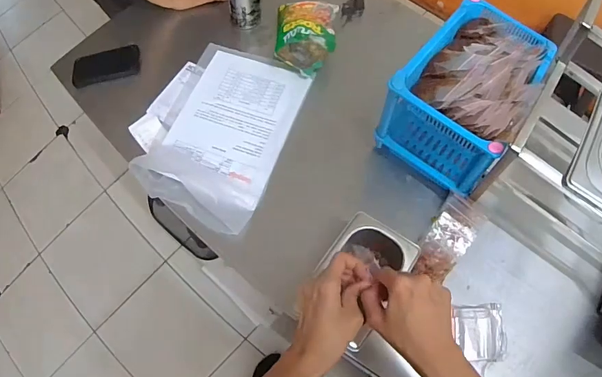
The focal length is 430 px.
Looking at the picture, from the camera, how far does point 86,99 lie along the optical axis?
80.9 centimetres

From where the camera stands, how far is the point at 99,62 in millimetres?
842

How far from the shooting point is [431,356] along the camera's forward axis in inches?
14.97

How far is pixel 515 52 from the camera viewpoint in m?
0.63

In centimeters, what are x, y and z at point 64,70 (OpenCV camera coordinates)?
(-54.0, -23.7, 82.1)

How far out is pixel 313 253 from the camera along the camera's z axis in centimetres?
70.4

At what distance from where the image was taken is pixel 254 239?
0.72 m

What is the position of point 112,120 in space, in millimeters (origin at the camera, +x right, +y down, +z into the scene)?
(-376, -119, 778)

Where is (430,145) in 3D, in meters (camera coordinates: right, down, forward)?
(0.237, -0.077, 0.755)

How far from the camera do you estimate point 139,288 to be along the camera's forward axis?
1.38 meters

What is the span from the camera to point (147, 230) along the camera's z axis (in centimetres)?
147.3

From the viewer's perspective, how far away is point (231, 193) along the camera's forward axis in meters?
0.69

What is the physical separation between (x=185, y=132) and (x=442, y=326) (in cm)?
56.6
